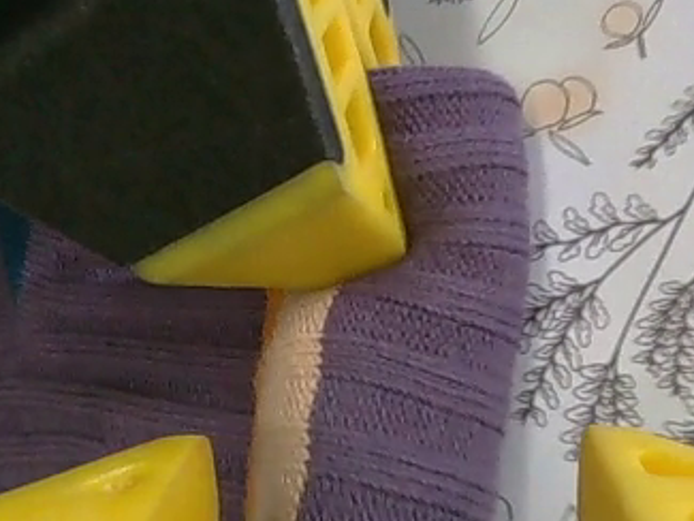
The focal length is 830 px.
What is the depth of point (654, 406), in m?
0.125
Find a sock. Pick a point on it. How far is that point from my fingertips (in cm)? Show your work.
Where the fingertips would meet: pixel (390, 472), depth ≈ 9.4 cm
Sock: pixel (383, 370), depth ≈ 11.7 cm
Ahead = object depth − fingertip depth = 11.7 − 9.4 = 2.3 cm
Right of the fingertips ≈ -0.1 cm
Down from the fingertips ≈ -0.6 cm
Straight-line distance = √(ahead² + right² + down²) = √(2.3² + (-0.1)² + (-0.6)²) = 2.4 cm
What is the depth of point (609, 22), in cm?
14.9
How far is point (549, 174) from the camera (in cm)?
14.5
